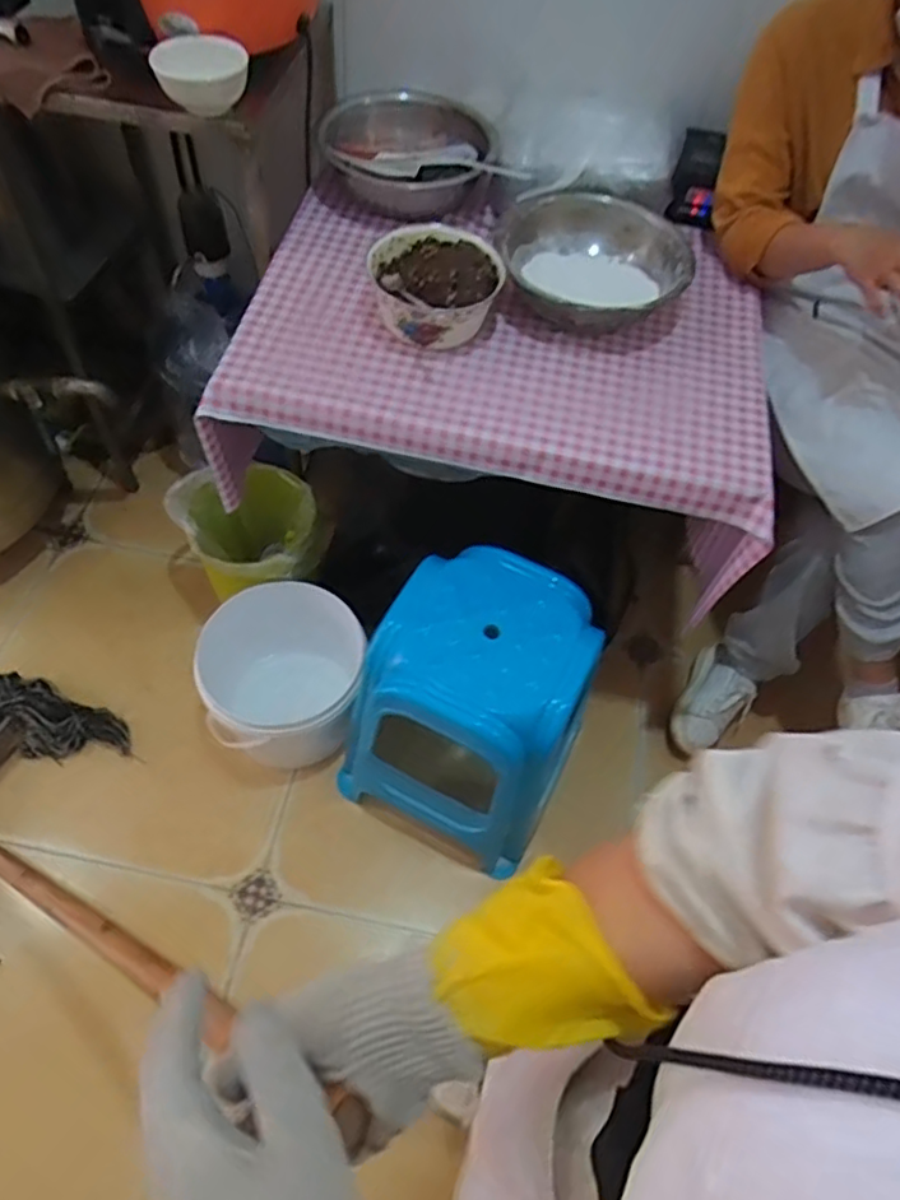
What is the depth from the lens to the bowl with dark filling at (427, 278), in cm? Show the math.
Edges: (367, 271), (505, 271)
Real span across the line of sight ≈ 18.3 cm
Span in pixels = 505 - 367 = 138 px
Focal length ≈ 740 px
Distance from the camera = focal length × real span / span in pixels = 740 × 18.3 / 138 = 98.1 cm
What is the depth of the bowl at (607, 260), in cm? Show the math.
Edges: (500, 255), (694, 255)
Real span across the line of sight ≈ 27.3 cm
Span in pixels = 694 - 500 = 194 px
Distance from the camera = focal length × real span / span in pixels = 740 × 27.3 / 194 = 104.1 cm
